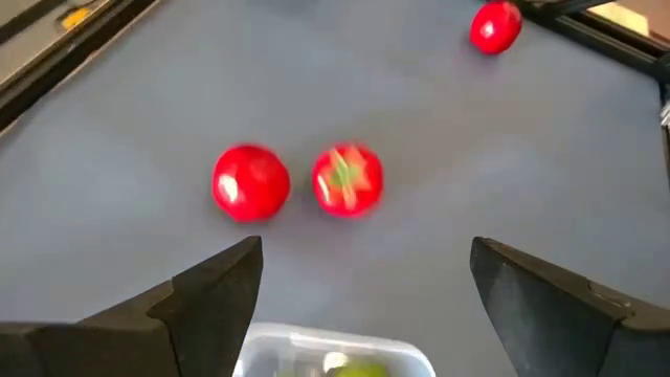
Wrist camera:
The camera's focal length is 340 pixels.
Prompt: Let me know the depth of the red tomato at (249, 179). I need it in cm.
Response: 28.5 cm

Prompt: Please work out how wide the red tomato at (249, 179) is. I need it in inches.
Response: 2.7 in

